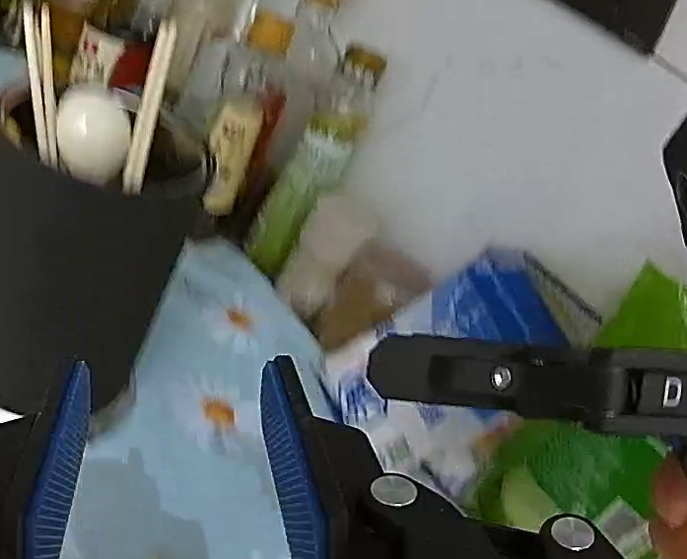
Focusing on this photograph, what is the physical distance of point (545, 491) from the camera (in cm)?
38.0

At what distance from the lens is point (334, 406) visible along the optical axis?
1.412 ft

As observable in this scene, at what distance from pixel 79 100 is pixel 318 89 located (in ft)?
0.77

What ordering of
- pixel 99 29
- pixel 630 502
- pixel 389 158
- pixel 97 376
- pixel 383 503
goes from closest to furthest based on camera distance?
pixel 383 503 < pixel 97 376 < pixel 630 502 < pixel 389 158 < pixel 99 29

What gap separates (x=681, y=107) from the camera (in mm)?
347

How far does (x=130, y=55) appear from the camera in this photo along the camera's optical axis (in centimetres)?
56.3

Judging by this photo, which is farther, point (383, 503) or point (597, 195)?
point (597, 195)

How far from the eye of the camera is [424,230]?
0.48m

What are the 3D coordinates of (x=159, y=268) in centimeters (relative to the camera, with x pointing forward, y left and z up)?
(26.2, 8.1, 0.4)

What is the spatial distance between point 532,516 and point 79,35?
0.66 metres

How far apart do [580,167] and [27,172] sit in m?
0.35

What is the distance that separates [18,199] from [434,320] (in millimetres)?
283

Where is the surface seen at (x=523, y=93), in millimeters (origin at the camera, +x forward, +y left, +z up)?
(416, -137, 129)

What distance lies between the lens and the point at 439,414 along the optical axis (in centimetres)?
41.0

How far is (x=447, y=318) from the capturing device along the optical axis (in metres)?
0.41

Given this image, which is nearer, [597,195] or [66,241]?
[66,241]

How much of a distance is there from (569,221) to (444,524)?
1.215 ft

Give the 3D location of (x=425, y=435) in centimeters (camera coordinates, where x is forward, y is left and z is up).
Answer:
(40.5, -5.9, -10.5)

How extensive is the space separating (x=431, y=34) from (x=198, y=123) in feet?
0.74

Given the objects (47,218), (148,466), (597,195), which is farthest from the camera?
(597,195)

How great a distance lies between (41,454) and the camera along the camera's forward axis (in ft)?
0.27

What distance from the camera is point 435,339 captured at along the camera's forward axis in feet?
0.58

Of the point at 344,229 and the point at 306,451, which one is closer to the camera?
the point at 306,451
